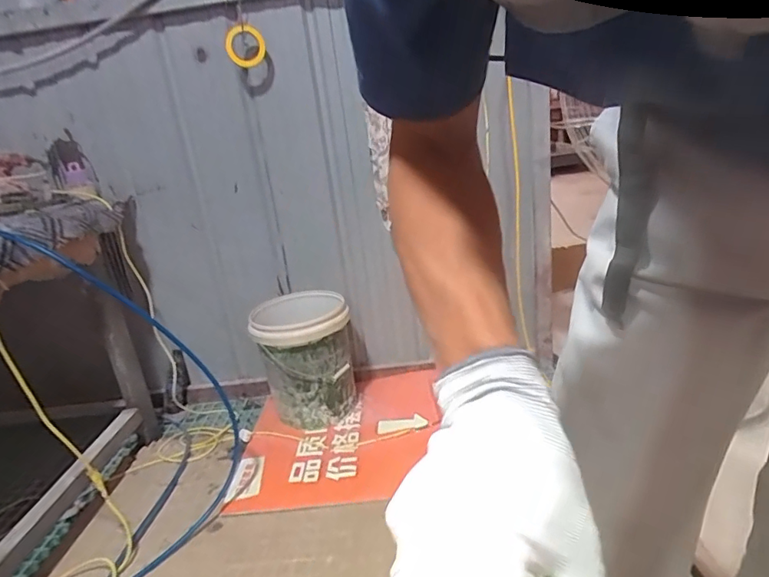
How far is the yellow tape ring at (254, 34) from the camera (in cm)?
144.0
